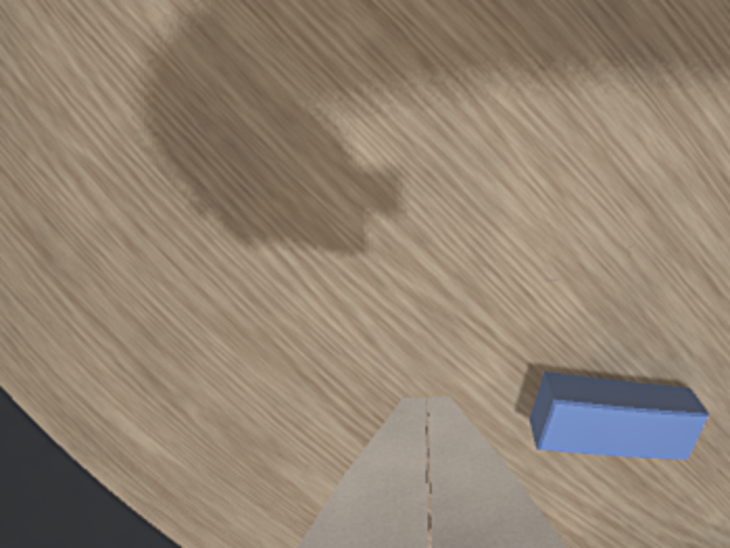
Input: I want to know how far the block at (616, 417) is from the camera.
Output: about 25.5cm
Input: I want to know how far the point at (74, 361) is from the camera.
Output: about 32.2cm
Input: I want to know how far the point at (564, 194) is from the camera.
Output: about 25.0cm
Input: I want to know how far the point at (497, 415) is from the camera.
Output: about 29.6cm
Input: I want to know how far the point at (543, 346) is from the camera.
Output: about 27.8cm
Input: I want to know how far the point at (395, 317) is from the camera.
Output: about 28.2cm
